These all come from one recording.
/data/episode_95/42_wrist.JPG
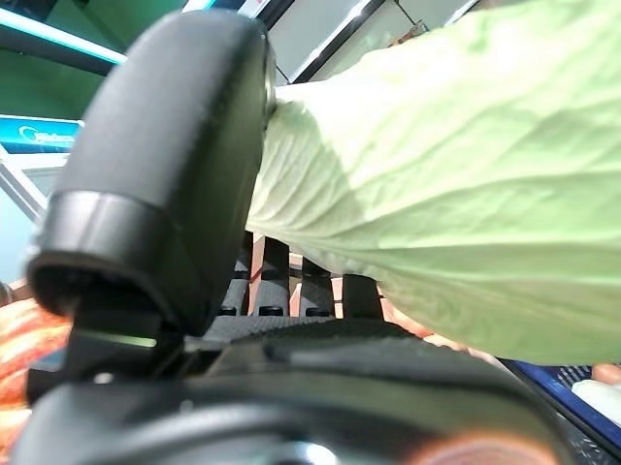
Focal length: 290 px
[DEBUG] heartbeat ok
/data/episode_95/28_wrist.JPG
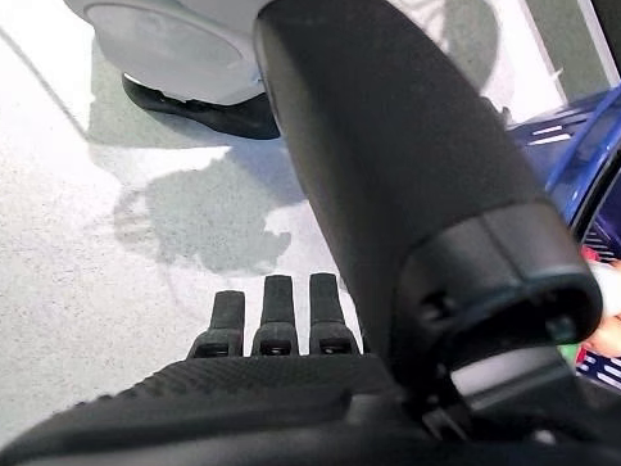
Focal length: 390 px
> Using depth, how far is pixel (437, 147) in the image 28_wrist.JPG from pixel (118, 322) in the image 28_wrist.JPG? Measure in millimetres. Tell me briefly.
Best guess: 505 millimetres.
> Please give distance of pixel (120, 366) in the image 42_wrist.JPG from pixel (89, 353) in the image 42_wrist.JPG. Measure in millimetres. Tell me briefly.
Around 6 millimetres, point to point.
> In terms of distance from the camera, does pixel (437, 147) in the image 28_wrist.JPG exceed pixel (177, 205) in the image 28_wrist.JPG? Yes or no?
no
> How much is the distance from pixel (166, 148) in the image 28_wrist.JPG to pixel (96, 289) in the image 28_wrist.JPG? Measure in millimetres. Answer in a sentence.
They're about 190 millimetres apart.
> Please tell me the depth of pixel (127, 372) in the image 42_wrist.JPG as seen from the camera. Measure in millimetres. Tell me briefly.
49 millimetres, roughly.
